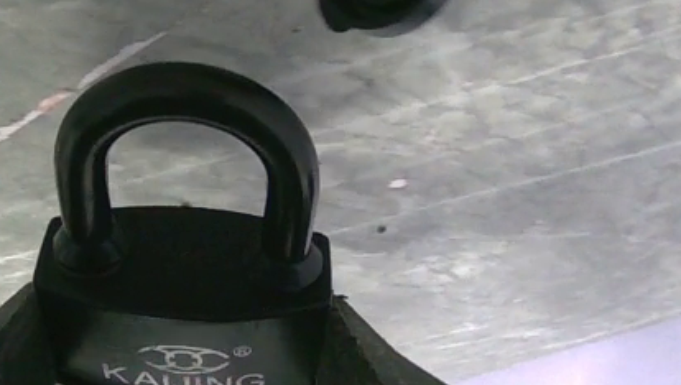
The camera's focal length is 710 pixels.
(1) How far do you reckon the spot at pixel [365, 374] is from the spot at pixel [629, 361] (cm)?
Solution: ~66.5 cm.
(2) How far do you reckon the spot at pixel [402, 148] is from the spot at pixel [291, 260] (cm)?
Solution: ~10.2 cm.
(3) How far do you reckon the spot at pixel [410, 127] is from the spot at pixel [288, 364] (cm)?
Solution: ~9.7 cm.
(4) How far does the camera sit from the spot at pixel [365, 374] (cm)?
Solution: ~10.0 cm.
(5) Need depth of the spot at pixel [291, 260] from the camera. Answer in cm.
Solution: ~12.5 cm.
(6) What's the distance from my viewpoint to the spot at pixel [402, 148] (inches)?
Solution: ~8.7 in.
